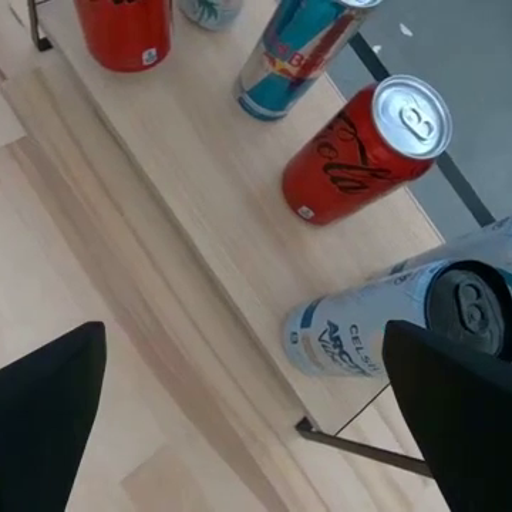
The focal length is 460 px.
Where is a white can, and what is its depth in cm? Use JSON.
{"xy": [448, 296], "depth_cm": 21.4}
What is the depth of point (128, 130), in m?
0.35
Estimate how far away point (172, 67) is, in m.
0.38
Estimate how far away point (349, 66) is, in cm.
156.5
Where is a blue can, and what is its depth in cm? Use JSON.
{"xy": [313, 26], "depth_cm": 28.3}
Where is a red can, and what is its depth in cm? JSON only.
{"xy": [373, 150], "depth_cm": 26.9}
